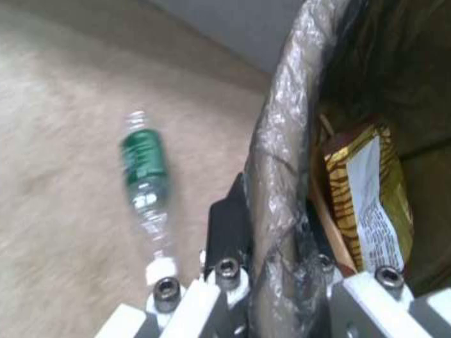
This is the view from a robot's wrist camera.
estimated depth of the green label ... 427 mm
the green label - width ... 54 mm
